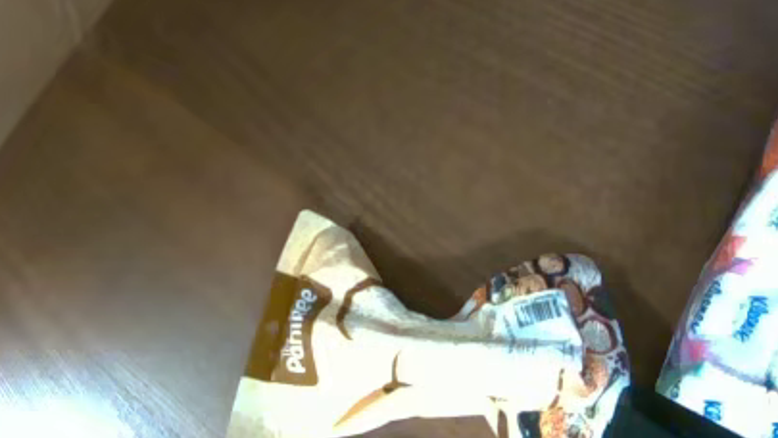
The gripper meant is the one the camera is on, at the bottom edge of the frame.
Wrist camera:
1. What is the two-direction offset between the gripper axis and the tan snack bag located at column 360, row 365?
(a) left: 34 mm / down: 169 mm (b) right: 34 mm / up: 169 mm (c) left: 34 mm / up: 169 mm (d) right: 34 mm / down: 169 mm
d
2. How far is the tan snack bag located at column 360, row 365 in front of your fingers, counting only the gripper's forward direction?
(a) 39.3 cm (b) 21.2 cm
b
